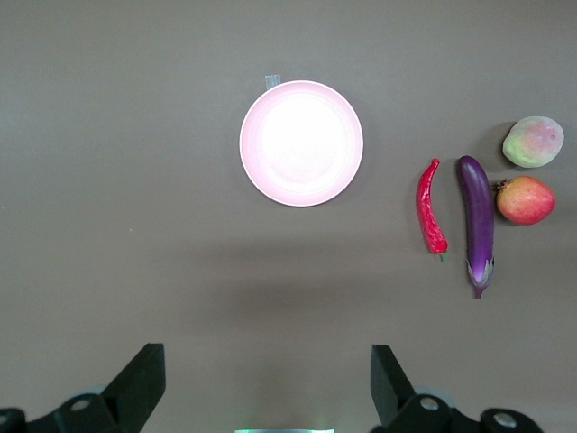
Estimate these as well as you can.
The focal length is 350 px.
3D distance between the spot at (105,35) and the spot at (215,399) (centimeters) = 65.6
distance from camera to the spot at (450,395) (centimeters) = 64.9
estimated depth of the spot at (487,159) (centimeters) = 58.1
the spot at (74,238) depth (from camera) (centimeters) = 60.6
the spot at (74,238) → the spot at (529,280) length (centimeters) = 80.5
